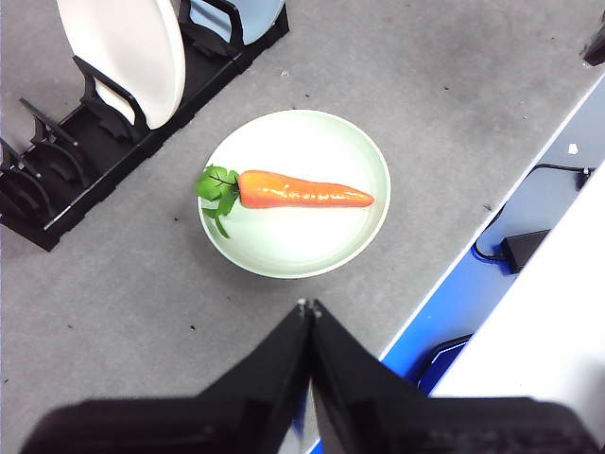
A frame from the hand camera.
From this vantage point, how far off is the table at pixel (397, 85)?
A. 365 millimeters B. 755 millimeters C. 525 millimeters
C.

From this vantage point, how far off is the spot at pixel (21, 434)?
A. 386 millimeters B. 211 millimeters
A.

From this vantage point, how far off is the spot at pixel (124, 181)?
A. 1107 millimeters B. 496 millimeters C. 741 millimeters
B.

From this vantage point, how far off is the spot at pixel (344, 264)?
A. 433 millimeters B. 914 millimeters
A.

